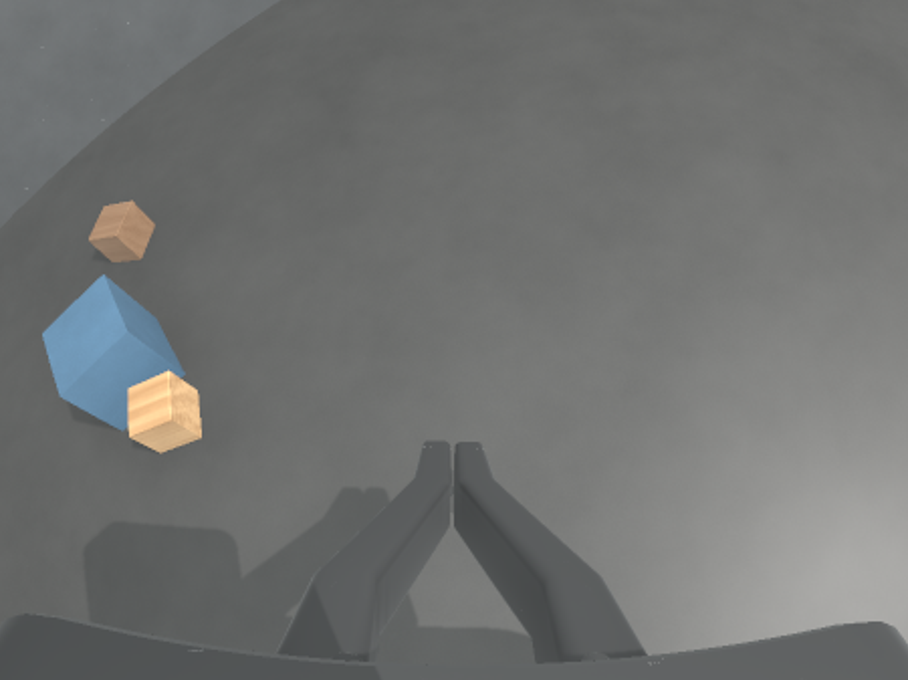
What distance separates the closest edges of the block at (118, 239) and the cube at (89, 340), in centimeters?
5.2cm
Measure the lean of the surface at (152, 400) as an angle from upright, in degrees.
90°
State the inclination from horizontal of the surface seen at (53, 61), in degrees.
90°
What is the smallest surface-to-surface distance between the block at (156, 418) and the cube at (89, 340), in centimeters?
0.5cm
